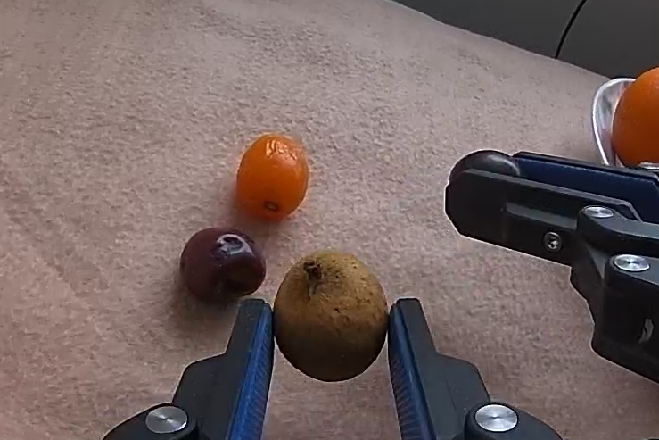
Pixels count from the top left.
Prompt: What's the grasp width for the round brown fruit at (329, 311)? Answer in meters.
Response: 0.025 meters

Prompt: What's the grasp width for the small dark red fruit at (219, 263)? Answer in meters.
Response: 0.024 meters

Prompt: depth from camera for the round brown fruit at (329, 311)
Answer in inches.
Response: 4.4 inches

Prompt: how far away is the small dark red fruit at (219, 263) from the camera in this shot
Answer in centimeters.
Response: 14.6 centimeters

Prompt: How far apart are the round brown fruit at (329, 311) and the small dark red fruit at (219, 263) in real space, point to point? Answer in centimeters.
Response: 4.5 centimeters

